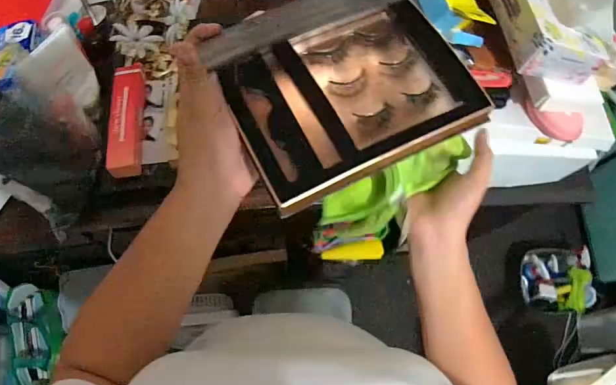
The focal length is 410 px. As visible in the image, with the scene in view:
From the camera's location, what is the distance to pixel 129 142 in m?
0.494

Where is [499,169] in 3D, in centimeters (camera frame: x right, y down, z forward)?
(32.3, -4.8, 63.3)

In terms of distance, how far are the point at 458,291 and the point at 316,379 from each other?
167 millimetres

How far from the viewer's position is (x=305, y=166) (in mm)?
256

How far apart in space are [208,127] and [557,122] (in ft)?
1.547

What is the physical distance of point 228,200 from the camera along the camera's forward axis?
0.962 feet

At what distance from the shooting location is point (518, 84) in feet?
1.730

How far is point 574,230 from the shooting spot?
1.437 metres

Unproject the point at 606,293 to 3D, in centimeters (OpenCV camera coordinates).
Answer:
(134.7, 39.6, 141.0)

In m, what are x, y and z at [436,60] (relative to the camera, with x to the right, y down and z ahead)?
(0.094, -0.101, 0.281)

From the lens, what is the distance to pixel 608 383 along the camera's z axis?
26.66 inches

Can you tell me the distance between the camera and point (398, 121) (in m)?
0.273

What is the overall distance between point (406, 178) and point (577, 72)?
1.065 feet

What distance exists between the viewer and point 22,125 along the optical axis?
1.309 feet

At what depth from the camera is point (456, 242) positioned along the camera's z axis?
0.335 meters
